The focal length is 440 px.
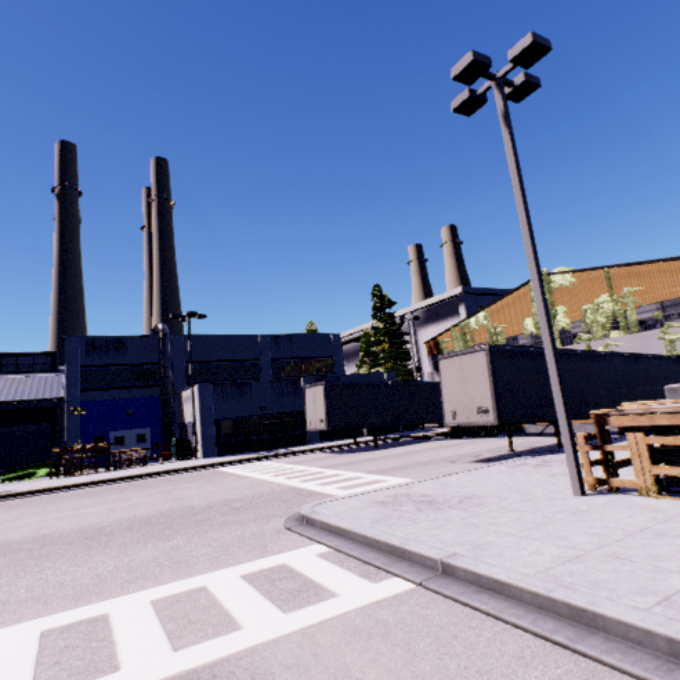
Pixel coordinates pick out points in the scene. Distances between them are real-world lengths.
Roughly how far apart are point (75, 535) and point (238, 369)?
28896mm

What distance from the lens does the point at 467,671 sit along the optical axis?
14.0 feet

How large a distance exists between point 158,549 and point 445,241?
212 feet

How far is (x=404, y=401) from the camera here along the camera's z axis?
29.1 meters

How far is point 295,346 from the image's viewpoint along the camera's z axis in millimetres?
43298

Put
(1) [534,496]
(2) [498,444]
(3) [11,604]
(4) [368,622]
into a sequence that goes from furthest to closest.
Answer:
(2) [498,444]
(1) [534,496]
(3) [11,604]
(4) [368,622]

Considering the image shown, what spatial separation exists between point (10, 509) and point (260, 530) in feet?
43.7

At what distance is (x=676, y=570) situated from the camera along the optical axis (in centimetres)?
549

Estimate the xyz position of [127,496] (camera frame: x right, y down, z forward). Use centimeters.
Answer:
(-847, 625, 1709)

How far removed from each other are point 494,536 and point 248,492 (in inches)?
399

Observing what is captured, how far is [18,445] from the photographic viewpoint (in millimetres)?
36064

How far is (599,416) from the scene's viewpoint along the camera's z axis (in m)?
9.78

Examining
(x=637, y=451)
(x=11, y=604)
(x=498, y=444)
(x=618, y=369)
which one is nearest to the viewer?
(x=11, y=604)

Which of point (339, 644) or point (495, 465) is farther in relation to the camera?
point (495, 465)

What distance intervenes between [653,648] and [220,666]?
4152 millimetres

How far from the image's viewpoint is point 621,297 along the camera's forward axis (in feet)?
89.1

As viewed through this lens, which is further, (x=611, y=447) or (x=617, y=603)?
(x=611, y=447)

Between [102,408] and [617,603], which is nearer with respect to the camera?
[617,603]

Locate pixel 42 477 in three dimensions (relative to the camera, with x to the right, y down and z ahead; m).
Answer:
(-19.63, 9.07, 27.88)

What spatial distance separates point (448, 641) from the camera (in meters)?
4.78

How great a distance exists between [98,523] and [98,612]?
24.3ft

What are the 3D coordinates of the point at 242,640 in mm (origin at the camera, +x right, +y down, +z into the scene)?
(-1149, 3505, 5117)

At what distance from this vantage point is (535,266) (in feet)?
33.5
